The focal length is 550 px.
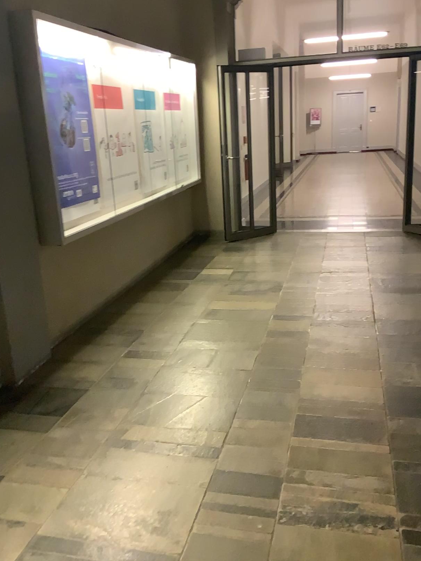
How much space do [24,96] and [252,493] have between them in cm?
260

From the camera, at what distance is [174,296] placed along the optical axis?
16.2 feet

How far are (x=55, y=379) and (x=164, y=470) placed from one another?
4.15ft

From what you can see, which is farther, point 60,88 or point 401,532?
point 60,88

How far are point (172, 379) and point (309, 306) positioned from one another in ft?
5.22

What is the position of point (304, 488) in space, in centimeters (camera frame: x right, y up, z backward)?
(39, -86, -232)

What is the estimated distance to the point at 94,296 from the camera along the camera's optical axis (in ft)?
15.0

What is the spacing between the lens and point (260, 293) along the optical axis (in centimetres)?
487

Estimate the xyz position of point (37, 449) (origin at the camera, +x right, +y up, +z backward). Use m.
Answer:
(-0.84, -0.82, -2.70)

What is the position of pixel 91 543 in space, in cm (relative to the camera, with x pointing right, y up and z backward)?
(-44, -97, -207)

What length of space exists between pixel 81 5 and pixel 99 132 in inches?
37.8

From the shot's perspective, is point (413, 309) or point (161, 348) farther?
point (413, 309)

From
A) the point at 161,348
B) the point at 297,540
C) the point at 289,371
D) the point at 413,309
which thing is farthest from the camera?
the point at 413,309

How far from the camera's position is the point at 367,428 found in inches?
107

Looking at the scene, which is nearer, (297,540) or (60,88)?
(297,540)

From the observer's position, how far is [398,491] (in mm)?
2281

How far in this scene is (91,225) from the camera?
4152 millimetres

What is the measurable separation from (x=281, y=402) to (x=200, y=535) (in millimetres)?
1050

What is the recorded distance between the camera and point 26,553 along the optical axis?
2.04 metres

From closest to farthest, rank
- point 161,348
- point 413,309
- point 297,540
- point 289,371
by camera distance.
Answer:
point 297,540 → point 289,371 → point 161,348 → point 413,309

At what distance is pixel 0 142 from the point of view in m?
3.10

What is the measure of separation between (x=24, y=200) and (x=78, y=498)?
1828 millimetres

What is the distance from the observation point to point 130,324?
4325 mm
